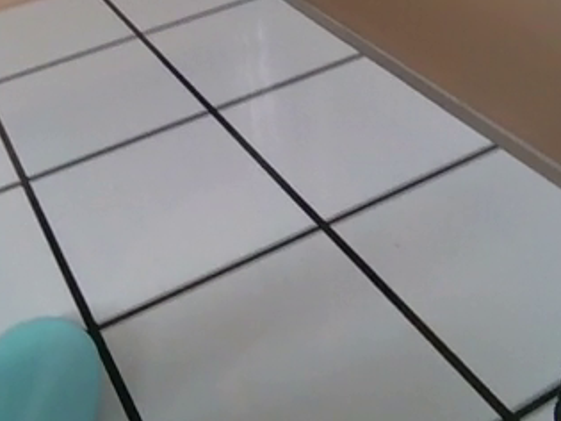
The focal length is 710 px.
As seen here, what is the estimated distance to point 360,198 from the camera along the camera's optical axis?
0.990ft

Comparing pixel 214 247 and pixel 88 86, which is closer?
pixel 214 247

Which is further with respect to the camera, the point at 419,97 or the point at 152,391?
the point at 419,97

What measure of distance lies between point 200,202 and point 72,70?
0.478 feet

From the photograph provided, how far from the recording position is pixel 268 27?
417 mm

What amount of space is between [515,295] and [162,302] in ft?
0.415

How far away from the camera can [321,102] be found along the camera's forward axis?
0.356m

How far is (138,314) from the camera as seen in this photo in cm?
26.1

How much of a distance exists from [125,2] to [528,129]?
0.860 feet

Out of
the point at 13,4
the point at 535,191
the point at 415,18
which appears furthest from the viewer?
the point at 13,4

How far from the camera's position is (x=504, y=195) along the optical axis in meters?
0.300

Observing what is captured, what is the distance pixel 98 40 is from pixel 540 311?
0.292 metres

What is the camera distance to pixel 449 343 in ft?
0.814

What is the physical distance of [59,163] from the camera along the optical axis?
0.330 meters

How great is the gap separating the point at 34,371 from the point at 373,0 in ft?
1.117

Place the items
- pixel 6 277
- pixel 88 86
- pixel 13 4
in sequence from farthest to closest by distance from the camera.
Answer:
1. pixel 13 4
2. pixel 88 86
3. pixel 6 277

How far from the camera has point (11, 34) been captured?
1.412 ft

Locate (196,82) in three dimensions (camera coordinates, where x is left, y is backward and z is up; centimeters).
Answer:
(4.6, -37.5, 6.9)

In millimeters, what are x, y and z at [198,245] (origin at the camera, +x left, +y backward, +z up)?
(33, -286, -14)

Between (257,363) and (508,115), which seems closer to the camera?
(257,363)

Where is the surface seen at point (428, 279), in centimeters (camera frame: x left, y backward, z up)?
(-5.3, -26.9, -2.4)

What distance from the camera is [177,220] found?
29.7cm

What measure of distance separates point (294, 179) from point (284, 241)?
38 mm
